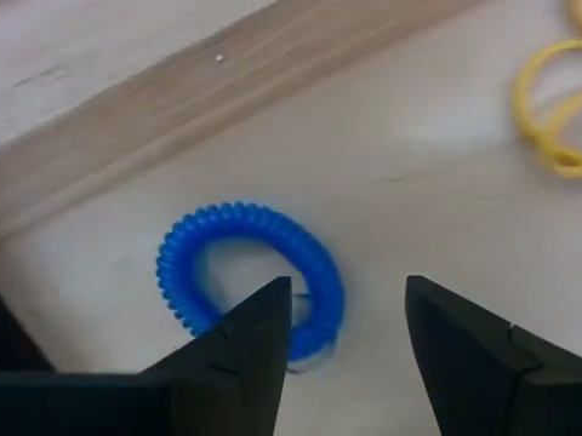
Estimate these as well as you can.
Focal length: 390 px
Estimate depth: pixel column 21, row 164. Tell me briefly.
About 12.0 cm from the camera.
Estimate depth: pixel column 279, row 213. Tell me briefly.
About 10.9 cm from the camera.
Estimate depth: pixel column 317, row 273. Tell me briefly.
About 11.0 cm from the camera.
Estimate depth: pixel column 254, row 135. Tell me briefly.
About 10.9 cm from the camera.
